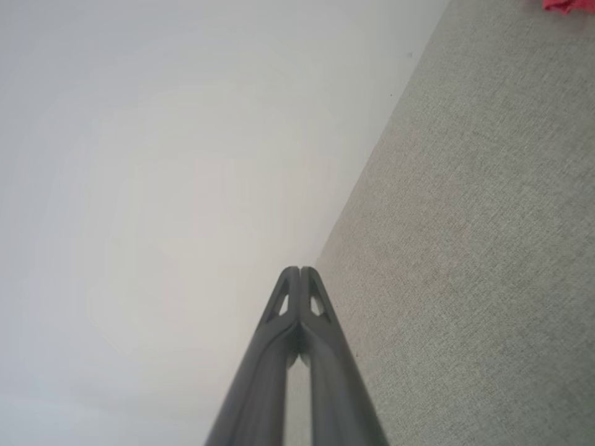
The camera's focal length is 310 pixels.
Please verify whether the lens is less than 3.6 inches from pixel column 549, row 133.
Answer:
no
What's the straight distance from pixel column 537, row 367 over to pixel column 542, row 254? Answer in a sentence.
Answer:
Pixel column 537, row 367 and pixel column 542, row 254 are 2.1 inches apart.
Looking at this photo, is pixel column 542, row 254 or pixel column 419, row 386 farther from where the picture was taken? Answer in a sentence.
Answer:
Looking at pixel column 542, row 254 and pixel column 419, row 386, the one further back is pixel column 419, row 386.
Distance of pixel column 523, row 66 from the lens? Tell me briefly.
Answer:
Pixel column 523, row 66 is at a depth of 7.4 inches.
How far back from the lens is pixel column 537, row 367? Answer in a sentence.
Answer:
Looking through the camera, pixel column 537, row 367 is about 5.5 inches away.
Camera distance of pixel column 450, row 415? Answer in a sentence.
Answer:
The distance from the camera to pixel column 450, row 415 comes out to 6.8 inches.
